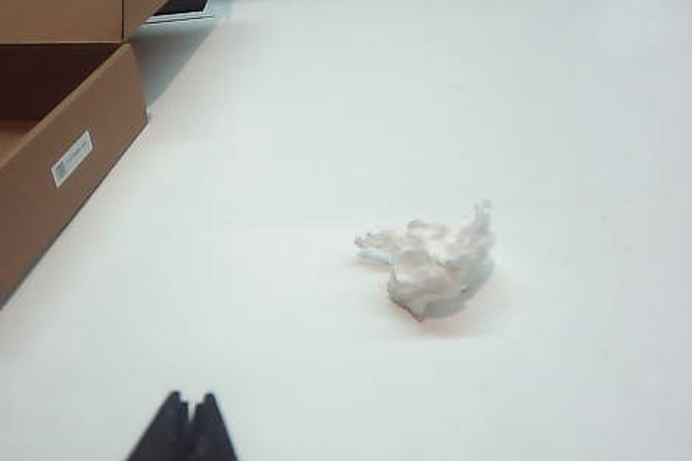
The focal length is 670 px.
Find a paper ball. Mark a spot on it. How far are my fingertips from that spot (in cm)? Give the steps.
Where the fingertips would meet: pixel (193, 420), depth ≈ 9.6 cm
Paper ball: pixel (435, 264), depth ≈ 30.0 cm
Forward = object depth - fingertip depth = 30.0 - 9.6 = 20.4 cm
Right of the fingertips ≈ 8.9 cm
Down from the fingertips ≈ 1.0 cm
Straight-line distance = √(forward² + right² + down²) = √(20.4² + 8.9² + 1.0²) = 22.3 cm
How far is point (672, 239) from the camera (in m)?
0.305
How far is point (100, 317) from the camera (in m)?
0.313
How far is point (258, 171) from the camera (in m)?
0.399
